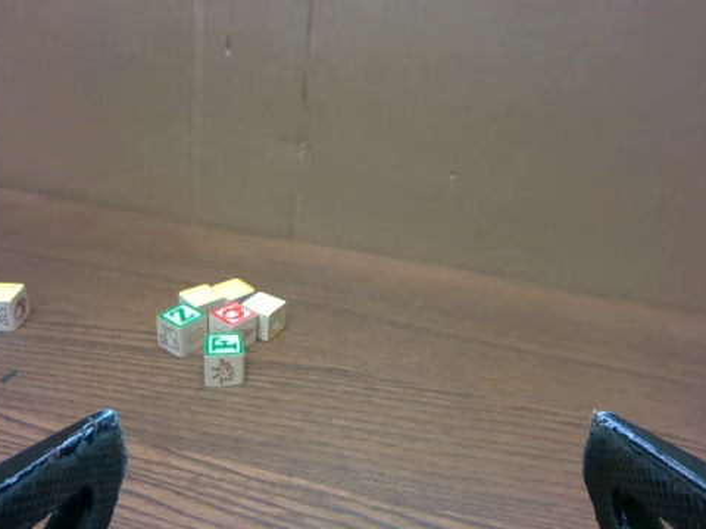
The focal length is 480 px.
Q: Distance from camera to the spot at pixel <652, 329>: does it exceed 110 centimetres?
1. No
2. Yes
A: 1
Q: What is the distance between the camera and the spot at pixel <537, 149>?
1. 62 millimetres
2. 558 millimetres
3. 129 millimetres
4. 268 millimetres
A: 2
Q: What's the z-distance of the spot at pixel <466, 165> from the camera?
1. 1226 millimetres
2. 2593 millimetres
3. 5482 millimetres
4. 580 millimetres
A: 4
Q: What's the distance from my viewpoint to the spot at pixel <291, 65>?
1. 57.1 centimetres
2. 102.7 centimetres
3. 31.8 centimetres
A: 1
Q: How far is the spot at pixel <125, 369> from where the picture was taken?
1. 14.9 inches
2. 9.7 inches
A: 1
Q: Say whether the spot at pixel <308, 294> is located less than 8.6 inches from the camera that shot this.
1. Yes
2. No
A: 2
